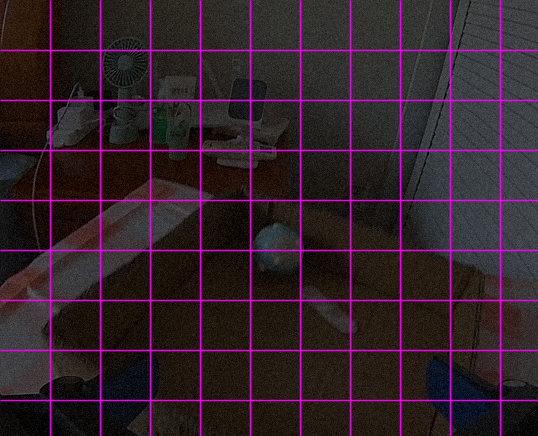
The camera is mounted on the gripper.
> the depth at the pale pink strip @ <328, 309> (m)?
0.358 meters.
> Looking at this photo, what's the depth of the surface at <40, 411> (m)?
0.082 meters.
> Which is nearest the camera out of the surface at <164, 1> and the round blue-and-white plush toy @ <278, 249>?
The round blue-and-white plush toy @ <278, 249>.
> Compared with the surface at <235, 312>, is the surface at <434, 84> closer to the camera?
No.
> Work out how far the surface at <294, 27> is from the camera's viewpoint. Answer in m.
0.860 meters.
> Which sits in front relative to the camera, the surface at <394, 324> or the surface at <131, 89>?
The surface at <394, 324>.
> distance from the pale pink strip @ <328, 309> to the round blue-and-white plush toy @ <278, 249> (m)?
0.069 meters.
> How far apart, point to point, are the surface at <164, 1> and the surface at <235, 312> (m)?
0.776 meters.
